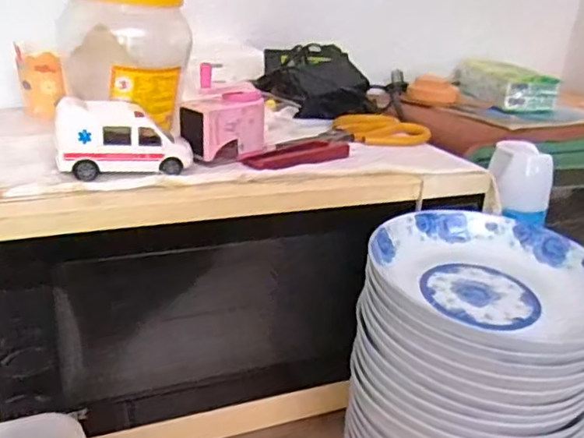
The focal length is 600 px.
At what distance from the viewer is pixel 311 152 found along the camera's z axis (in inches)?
22.52

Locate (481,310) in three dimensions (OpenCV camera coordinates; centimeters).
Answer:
(14.3, 6.9, 45.3)

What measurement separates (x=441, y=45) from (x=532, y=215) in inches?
24.29

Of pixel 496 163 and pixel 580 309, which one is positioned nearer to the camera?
pixel 580 309

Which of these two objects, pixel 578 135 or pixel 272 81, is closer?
pixel 272 81

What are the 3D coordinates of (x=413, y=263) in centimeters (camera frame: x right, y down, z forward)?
(10.6, 3.9, 52.4)

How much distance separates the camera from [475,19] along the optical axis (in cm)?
107.3

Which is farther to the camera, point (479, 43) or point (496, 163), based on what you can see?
point (479, 43)

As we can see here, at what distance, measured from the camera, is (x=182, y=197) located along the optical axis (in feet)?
1.548

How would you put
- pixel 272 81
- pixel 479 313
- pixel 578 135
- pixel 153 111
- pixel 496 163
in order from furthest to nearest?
pixel 578 135, pixel 272 81, pixel 496 163, pixel 153 111, pixel 479 313

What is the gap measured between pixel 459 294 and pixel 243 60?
0.375 m

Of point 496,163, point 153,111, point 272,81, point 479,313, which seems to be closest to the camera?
point 479,313

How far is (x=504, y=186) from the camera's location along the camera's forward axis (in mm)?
588

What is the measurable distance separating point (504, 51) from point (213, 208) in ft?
2.551

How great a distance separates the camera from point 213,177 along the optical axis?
1.598 feet

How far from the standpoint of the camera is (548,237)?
52.7 centimetres

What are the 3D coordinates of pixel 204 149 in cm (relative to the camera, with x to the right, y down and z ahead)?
(-7.4, -5.9, 50.7)

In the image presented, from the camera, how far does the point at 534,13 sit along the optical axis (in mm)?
1011

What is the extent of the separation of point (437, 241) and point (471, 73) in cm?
43.2

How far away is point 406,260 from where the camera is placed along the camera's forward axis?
0.519 m

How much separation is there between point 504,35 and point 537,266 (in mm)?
664

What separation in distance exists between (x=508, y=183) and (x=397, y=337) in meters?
0.217

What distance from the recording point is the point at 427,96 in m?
0.799
